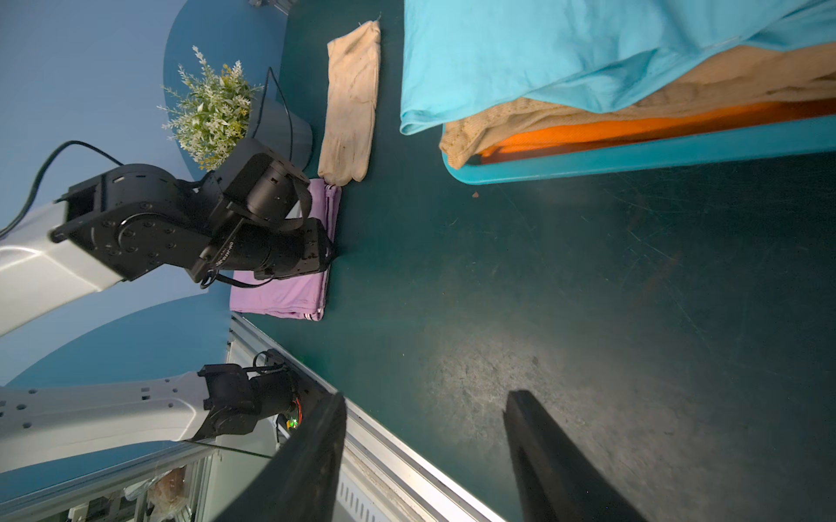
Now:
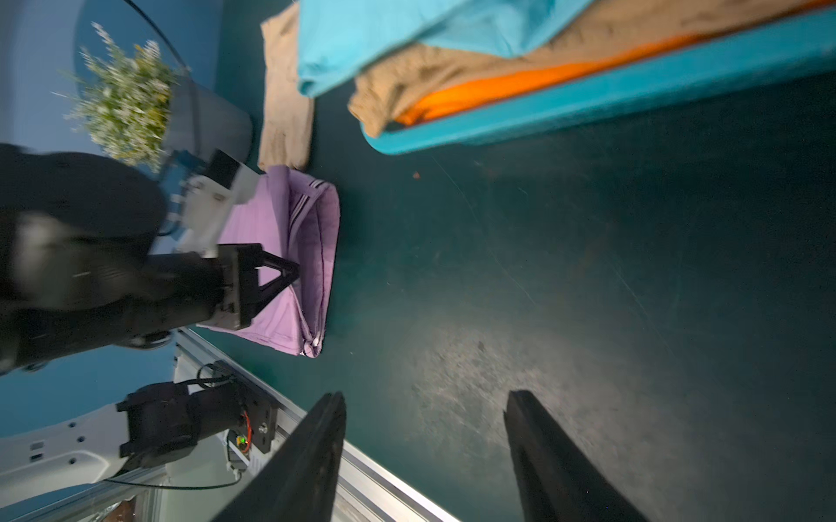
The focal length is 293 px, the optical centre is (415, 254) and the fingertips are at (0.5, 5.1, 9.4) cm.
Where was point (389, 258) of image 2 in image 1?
[444, 269]
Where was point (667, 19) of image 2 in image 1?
[753, 87]
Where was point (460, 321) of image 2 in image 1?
[515, 335]
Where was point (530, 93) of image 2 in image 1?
[614, 145]
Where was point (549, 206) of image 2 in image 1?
[611, 236]
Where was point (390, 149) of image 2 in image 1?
[471, 180]
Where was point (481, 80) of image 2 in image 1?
[563, 126]
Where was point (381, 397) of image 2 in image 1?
[432, 398]
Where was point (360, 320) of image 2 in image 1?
[413, 324]
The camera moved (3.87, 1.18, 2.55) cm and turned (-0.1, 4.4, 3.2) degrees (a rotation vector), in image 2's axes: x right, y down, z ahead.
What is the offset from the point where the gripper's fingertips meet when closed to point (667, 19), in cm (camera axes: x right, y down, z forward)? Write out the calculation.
Match in image 1: (753, 87)
Lens distortion: small
Corrected for the turn = (753, 87) rotated by (0.1, -4.4, -3.2) degrees = (696, 83)
Shift in y = 83 − 19 = 64 px
Pixels from centre = 83 − 254 = -171 px
Depth = (focal length × move down − pixels from centre × move ahead) / shift = (293 × 1.18 − (-171) × 2.55) / 64 = (345.74 − (-436.05)) / 64 = 781.79 / 64 = 12.2 cm
Right of the camera ≈ 10.5 cm
Down from the camera ≈ -9.2 cm
From the fingertips = (right, down, depth) − fingertips = (10.5, -9.2, 12.2) − (0.5, 5.1, 9.4) = (10.0, -14.3, 2.8) cm
Between the fingers? no
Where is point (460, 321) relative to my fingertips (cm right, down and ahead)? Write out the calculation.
Match in image 1: (515, 335)
Lens distortion: small
Corrected for the turn = (515, 335) rotated by (0.1, -4.4, -3.2) degrees = (495, 328)
Shift in x = 495 − 460 = 35 px
Pixels from centre = 495 − 415 = 80 px
Depth = (focal length × move right − pixels from centre × move ahead) / shift = (293 × 3.87 − 80 × 2.55) / 35 = (1133.91 − 204) / 35 = 929.91 / 35 = 26.6 cm
Right of the camera ≈ 4.0 cm
Down from the camera ≈ 5.7 cm
From the fingertips = (right, down, depth) − fingertips = (4.0, 5.7, 26.6) − (0.5, 5.1, 9.4) = (3.5, 0.6, 17.2) cm
Between the fingers? no
